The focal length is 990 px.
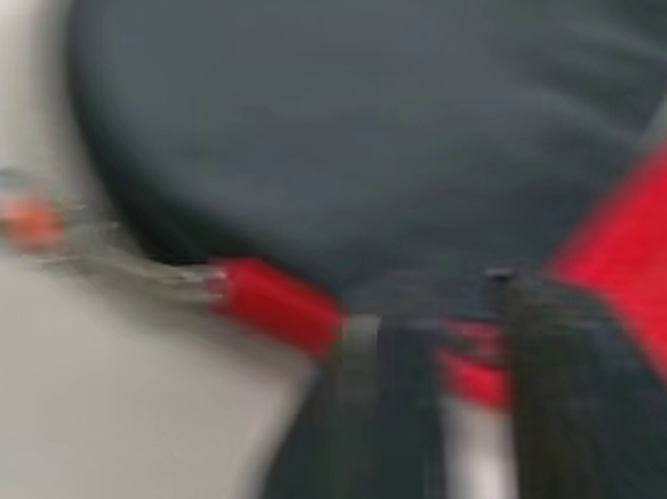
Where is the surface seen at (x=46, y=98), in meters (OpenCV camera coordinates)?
(-0.064, -0.034, 0.224)

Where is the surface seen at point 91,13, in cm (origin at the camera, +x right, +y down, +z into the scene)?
(-5.6, -5.5, 23.2)

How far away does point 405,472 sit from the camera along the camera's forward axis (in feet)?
0.229

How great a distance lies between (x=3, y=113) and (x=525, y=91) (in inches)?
4.70

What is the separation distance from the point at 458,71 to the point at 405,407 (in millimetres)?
172

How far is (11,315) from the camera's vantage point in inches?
7.39

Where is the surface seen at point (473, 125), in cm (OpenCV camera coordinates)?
(3.2, -2.9, 22.5)

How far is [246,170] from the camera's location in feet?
0.684

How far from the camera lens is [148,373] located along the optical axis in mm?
183

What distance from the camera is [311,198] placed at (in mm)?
206

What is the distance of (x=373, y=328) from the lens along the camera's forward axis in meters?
0.087

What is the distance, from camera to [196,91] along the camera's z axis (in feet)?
0.728

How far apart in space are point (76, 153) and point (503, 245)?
92mm

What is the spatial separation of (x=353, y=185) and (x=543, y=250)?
42 mm

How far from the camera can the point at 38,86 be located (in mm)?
227

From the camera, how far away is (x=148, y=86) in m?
0.220

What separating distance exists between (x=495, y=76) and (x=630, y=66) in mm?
36

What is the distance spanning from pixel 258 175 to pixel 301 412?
132mm
